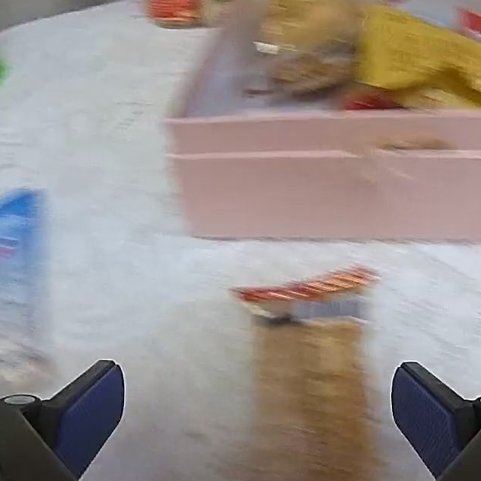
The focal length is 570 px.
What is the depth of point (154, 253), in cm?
27.9
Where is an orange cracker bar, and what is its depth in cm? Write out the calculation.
Pixel: (313, 408)
Edge pixels: (253, 400), (368, 396)
Size in the image = sqrt((368 - 253)**2 + (400 - 396)**2) = 115 px
Real size ~ 4.4 cm
Depth = focal length * real size / size in the image = 570 * 4.4 / 115 = 21.8 cm
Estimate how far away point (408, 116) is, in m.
0.205
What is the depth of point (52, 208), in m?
0.321
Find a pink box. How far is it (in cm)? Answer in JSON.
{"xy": [401, 172], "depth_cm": 22.2}
